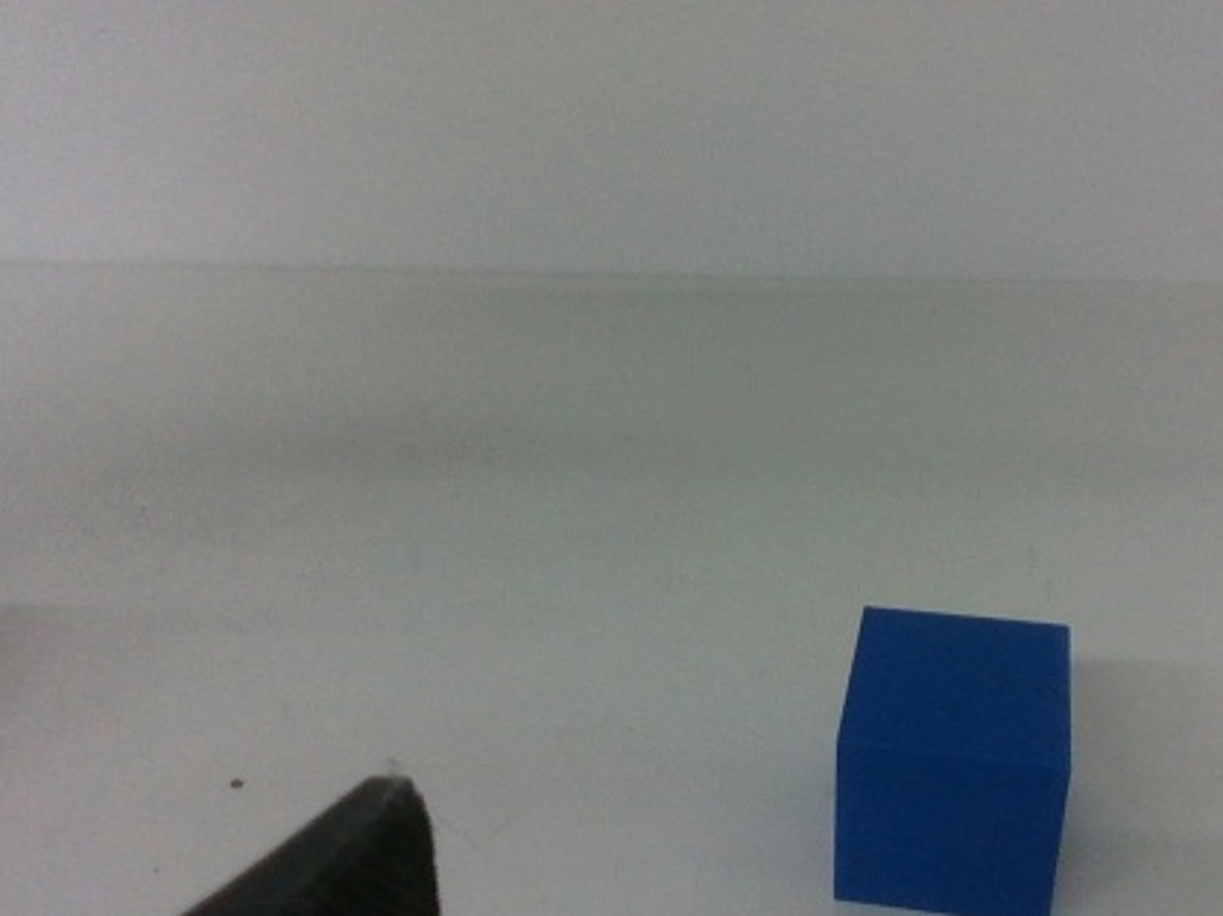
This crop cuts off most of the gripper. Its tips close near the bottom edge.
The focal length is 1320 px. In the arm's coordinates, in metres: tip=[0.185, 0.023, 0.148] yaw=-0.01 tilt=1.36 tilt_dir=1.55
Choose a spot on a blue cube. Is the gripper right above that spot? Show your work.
Blue cube: pixel (955, 765)
Spot straight below the gripper: below the image
Gap right in the image ≈ 0.035 m
Gap up in the image ≈ 0.124 m
Image right, in the arm's axes = (cos(yaw), sin(yaw)) = (cos(-0.01), sin(-0.01)) = (1.000, -0.010)
Image up, in the arm's axes = (-sin(yaw), cos(yaw)) = (0.010, 1.000)
Move = gap right · image right + gap up · image up = 0.035 · (1.000, -0.010) + 0.124 · (0.010, 1.000) = (0.036, 0.124) m
Target = tip + move = (0.185, 0.023) + (0.036, 0.124) = (0.221, 0.147) m
Length of the move = √(0.036² + 0.124²) = 0.129 m
Lined up (within 0.02 m)? 0.129 ≥ 0.02, so no
